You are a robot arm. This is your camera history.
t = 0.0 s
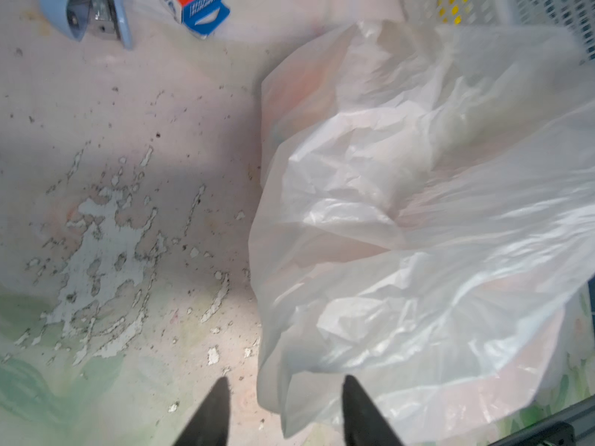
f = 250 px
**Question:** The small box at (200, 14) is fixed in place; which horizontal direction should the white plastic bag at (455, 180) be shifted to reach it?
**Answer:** left

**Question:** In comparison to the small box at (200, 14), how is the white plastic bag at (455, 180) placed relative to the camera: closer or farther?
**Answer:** closer

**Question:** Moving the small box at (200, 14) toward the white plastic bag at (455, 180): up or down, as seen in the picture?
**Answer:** down

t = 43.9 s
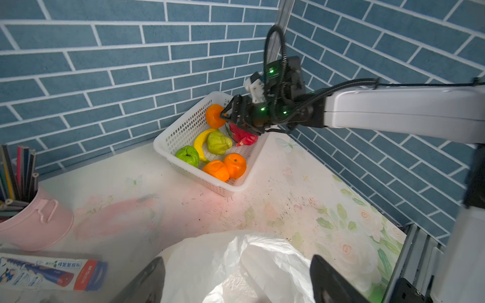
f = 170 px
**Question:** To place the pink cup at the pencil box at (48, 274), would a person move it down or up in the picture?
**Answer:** down

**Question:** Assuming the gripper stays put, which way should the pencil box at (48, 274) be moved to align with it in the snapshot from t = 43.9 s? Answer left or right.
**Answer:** right

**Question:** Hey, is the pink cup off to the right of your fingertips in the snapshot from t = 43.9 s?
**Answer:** nope

